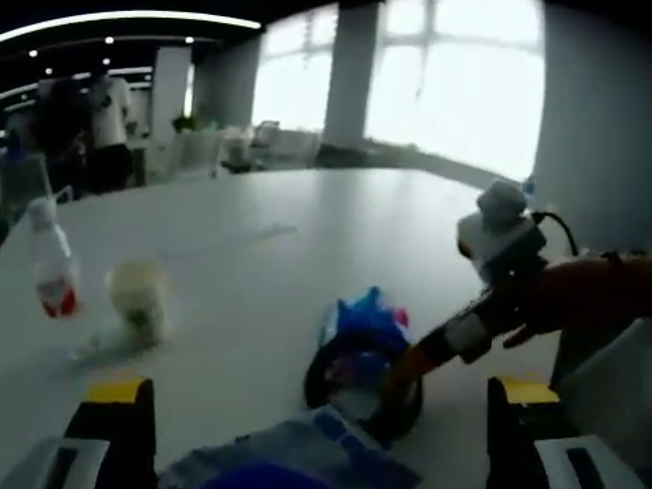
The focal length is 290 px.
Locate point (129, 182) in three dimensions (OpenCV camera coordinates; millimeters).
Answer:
(-1785, -593, 2155)

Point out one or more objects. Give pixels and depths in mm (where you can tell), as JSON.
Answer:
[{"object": "pale paper cup", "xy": [139, 298], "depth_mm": 232}, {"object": "white table", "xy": [280, 241], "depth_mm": 560}, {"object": "red label", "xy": [59, 300]}, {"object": "cable", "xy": [361, 379]}]

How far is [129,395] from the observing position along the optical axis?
7.0cm

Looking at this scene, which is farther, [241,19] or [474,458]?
[241,19]

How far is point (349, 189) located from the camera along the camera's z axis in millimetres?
1078

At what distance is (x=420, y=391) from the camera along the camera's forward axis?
0.754 feet

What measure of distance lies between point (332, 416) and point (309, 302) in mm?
201

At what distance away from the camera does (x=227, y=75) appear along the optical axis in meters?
4.546

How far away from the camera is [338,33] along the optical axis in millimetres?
2721

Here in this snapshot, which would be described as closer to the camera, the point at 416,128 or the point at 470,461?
the point at 470,461

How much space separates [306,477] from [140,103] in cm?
621.4

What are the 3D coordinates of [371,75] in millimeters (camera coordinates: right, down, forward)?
(475, -1748, 2587)

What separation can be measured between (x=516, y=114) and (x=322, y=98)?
2.210 m

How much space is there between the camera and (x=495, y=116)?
1.842 metres

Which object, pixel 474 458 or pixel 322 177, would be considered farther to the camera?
pixel 322 177

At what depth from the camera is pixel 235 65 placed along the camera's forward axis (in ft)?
14.198

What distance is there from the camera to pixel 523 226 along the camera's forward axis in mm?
194

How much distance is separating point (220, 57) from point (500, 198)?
246.49 inches
